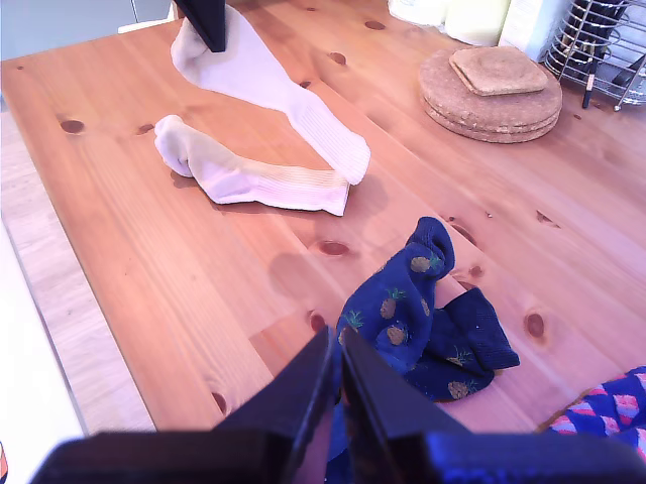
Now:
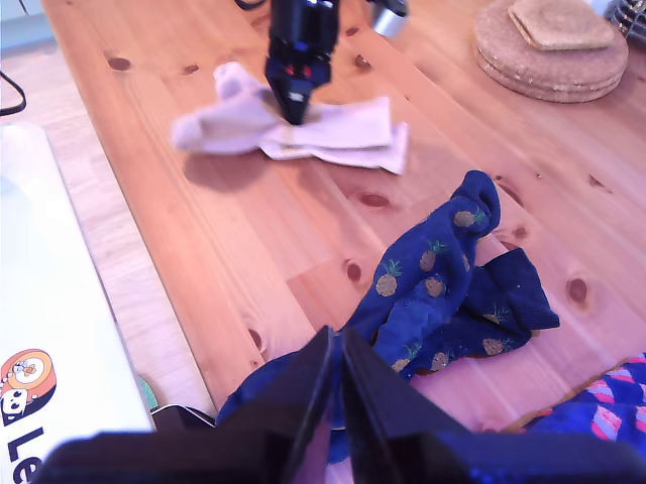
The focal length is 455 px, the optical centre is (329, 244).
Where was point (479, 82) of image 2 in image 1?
[427, 127]
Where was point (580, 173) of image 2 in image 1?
[528, 210]
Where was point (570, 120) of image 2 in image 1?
[515, 159]
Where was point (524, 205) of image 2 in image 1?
[477, 244]
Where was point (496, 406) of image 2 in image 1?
hidden
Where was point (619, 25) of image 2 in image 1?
[552, 68]
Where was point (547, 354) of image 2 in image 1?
[511, 392]
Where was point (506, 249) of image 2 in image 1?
[464, 289]
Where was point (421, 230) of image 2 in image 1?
[379, 279]
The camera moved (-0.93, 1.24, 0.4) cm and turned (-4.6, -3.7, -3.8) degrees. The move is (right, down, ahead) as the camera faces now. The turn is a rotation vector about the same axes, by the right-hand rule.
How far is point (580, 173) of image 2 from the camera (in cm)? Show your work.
Same point in image 1: (528, 210)
Lens distortion: small
With the camera's turn undone = (528, 210) rotated by (4.6, 3.7, 3.8) degrees = (569, 186)
Disparity in y = 186 - 173 = 13 px
Pixels from centre = 186 - 244 = -58 px
Depth = (focal length × move down - pixels from centre × move ahead) / disparity = (455 × 1.24 - (-58) × 0.4) / 13 = (564.2 - (-23.2)) / 13 = 587.4 / 13 = 45.2 cm
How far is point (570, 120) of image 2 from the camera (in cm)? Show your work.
Same point in image 1: (515, 159)
Lens distortion: small
With the camera's turn undone = (515, 159) rotated by (4.6, 3.7, 3.8) degrees = (561, 132)
Disparity in y = 132 - 120 = 12 px
Pixels from centre = 132 - 244 = -112 px
Depth = (focal length × move down - pixels from centre × move ahead) / disparity = (455 × 1.24 - (-112) × 0.4) / 12 = (564.2 - (-44.8)) / 12 = 609 / 12 = 50.8 cm
